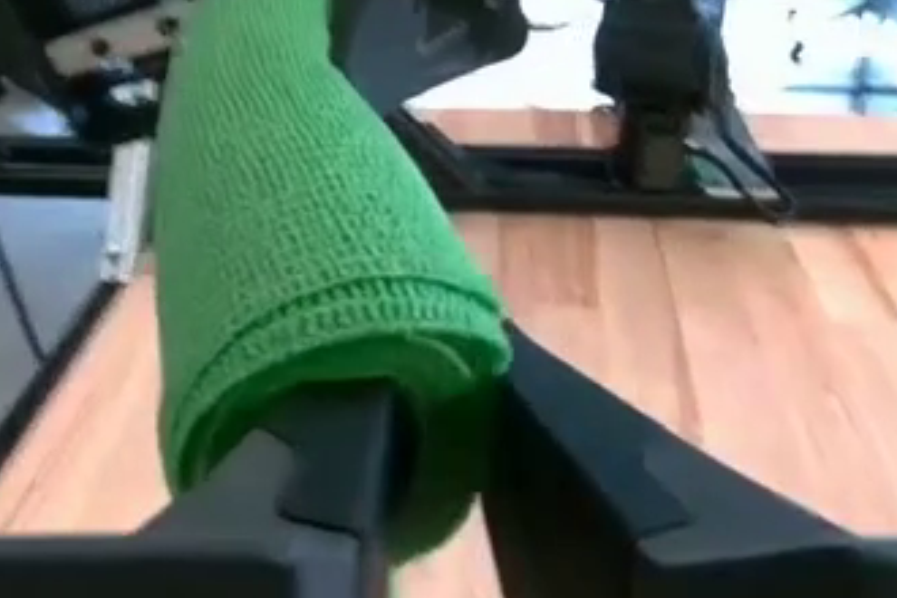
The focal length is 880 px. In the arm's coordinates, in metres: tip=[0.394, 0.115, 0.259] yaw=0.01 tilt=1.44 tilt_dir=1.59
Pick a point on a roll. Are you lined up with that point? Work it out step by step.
Roll: pixel (286, 226)
Going straight down, the gripper lands at: (441, 351)
Gap right in the image: about -0.017 m
Gap up in the image: about -0.005 m (as if seen from straight overhead; perspective puts the point's pixel above the landing spot)
Image right, in the arm's axes = (cos(yaw), sin(yaw)) = (cos(0.01), sin(0.01)) = (1.000, 0.010)
Image up, in the arm's axes = (-sin(yaw), cos(yaw)) = (-0.010, 1.000)
Move = gap right * image right + gap up * image up = -0.017 * (1.000, 0.010) + (-0.005) * (-0.010, 1.000) = (-0.017, -0.005) m
New position = tip + move = (0.394, 0.115) + (-0.017, -0.005) = (0.377, 0.110) m
Distance to move = sqrt((-0.017)^2 + (-0.005)^2) = 0.018 m
Lined up (within 0.02 m)? 0.018 < 0.02, so yes
